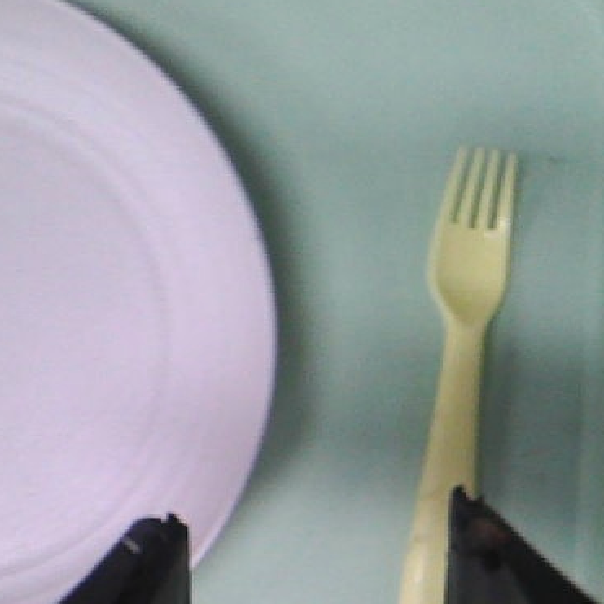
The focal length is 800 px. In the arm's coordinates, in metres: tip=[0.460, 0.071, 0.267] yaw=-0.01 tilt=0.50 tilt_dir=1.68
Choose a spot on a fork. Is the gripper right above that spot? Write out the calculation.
Fork: at (474, 220)
Spot straight below the gripper: (343, 512)
Error right in the picture: about 0.045 m
Error up in the picture: about 0.093 m
Picture right, in the arm's axes = (cos(yaw), sin(yaw)) = (cos(-0.01), sin(-0.01)) = (1.000, -0.010)
Picture up, in the arm's axes = (-sin(yaw), cos(yaw)) = (0.010, 1.000)
Move = error right * picture right + error up * picture up = 0.045 * (1.000, -0.010) + 0.093 * (0.010, 1.000) = (0.046, 0.093) m
New position = tip + move = (0.460, 0.071) + (0.046, 0.093) = (0.506, 0.164) m
Distance to move = sqrt(0.046^2 + 0.093^2) = 0.104 m
Lined up (within 0.02 m)? 0.104 >= 0.02, so no
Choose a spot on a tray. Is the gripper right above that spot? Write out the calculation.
Tray: at (341, 90)
Spot straight below the gripper: (343, 512)
Error right in the picture: about 0.003 m
Error up in the picture: about 0.138 m
Picture right, in the arm's axes = (cos(yaw), sin(yaw)) = (cos(-0.01), sin(-0.01)) = (1.000, -0.010)
Picture up, in the arm's axes = (-sin(yaw), cos(yaw)) = (0.010, 1.000)
Move = error right * picture right + error up * picture up = 0.003 * (1.000, -0.010) + 0.138 * (0.010, 1.000) = (0.004, 0.138) m
New position = tip + move = (0.460, 0.071) + (0.004, 0.138) = (0.464, 0.209) m
Distance to move = sqrt(0.004^2 + 0.138^2) = 0.138 m
Lined up (within 0.02 m)? 0.138 >= 0.02, so no
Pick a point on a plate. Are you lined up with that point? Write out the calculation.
Plate: at (30, 326)
Spot straight below the gripper: (343, 512)
Error right in the picture: about -0.101 m
Error up in the picture: about 0.062 m
Picture right, in the arm's axes = (cos(yaw), sin(yaw)) = (cos(-0.01), sin(-0.01)) = (1.000, -0.010)
Picture up, in the arm's axes = (-sin(yaw), cos(yaw)) = (0.010, 1.000)
Move = error right * picture right + error up * picture up = -0.101 * (1.000, -0.010) + 0.062 * (0.010, 1.000) = (-0.100, 0.063) m
New position = tip + move = (0.460, 0.071) + (-0.100, 0.063) = (0.360, 0.134) m
Distance to move = sqrt((-0.100)^2 + 0.063^2) = 0.118 m
Lined up (within 0.02 m)? 0.118 >= 0.02, so no
